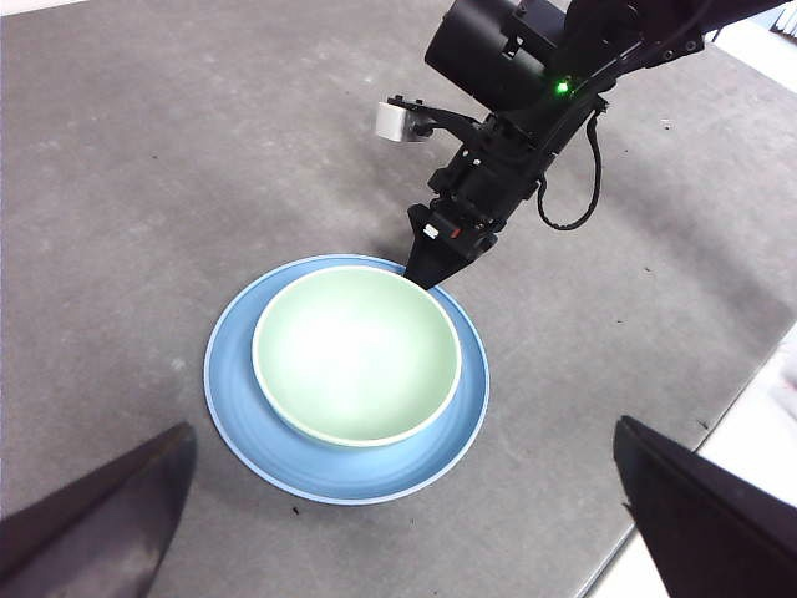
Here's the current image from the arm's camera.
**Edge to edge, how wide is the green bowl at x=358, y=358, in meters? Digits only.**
0.144

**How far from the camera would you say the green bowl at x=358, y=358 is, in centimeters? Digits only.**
42.1

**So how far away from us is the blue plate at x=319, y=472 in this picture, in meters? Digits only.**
0.362

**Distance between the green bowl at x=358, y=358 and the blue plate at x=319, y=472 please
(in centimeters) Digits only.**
9.1

